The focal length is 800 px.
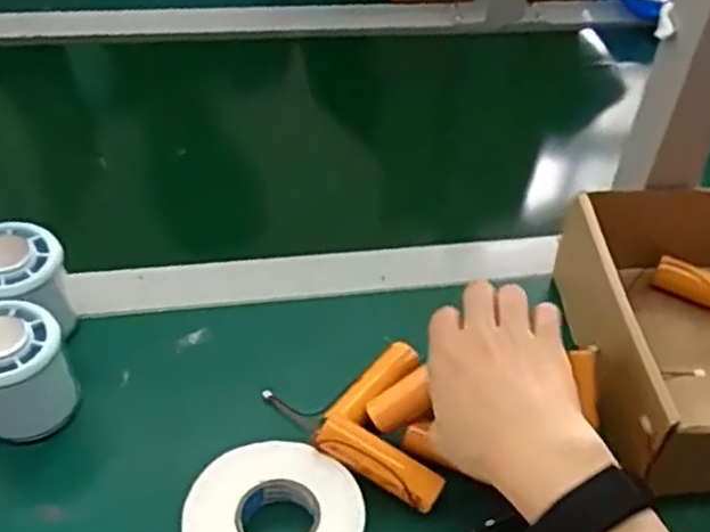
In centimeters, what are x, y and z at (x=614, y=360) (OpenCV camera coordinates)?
(15.1, 5.6, 45.2)

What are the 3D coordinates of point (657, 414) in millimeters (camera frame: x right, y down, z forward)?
(157, 78, 401)

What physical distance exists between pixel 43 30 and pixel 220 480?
1.734 feet

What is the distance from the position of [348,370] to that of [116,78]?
838mm

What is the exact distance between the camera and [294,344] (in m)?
0.502

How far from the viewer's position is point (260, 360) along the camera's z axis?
49.3 centimetres

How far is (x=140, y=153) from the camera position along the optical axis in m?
1.290

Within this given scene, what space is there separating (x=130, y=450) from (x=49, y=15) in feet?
1.618

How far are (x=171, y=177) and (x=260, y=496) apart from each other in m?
0.941

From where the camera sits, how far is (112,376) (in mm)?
481

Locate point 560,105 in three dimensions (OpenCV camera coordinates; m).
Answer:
(0.223, -0.168, 0.885)

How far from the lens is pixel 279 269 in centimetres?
56.2

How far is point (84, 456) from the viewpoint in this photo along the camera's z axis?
0.439 metres

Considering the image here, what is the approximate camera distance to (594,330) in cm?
47.3

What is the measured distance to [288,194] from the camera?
4.244 ft

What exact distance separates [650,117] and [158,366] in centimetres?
33.7

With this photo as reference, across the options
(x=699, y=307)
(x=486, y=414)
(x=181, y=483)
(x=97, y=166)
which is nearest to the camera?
(x=486, y=414)

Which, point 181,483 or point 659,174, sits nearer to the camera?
point 181,483

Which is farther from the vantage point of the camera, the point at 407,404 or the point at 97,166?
the point at 97,166

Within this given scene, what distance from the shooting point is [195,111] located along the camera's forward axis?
120.1 cm

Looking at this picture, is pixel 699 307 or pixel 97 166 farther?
pixel 97 166

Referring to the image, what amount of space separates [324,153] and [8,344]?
0.849m

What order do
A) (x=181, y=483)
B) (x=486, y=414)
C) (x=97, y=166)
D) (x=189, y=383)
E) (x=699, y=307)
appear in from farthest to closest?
(x=97, y=166) → (x=699, y=307) → (x=189, y=383) → (x=181, y=483) → (x=486, y=414)
